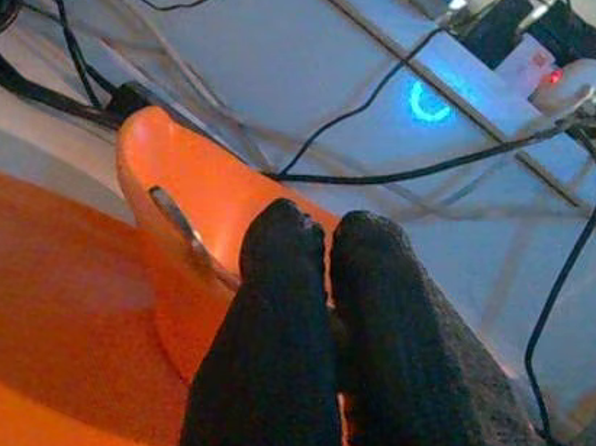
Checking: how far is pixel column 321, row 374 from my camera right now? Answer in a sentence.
The distance between the lens and pixel column 321, row 374 is 0.064 m.
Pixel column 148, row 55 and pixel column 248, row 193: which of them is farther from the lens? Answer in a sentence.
Between pixel column 148, row 55 and pixel column 248, row 193, the greater distance from the camera belongs to pixel column 148, row 55.
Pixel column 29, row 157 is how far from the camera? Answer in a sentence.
In this image, the depth of pixel column 29, row 157 is roughly 0.303 m.
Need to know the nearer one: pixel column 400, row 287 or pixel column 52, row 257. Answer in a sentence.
Comparing pixel column 400, row 287 with pixel column 52, row 257, the nearer to the camera is pixel column 400, row 287.
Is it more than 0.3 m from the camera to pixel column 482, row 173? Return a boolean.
True
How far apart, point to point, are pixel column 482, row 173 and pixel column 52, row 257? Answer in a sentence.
A string stretched from pixel column 482, row 173 to pixel column 52, row 257 would measure 0.406 m.
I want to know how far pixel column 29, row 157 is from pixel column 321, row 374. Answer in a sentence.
Pixel column 29, row 157 and pixel column 321, row 374 are 0.284 m apart.
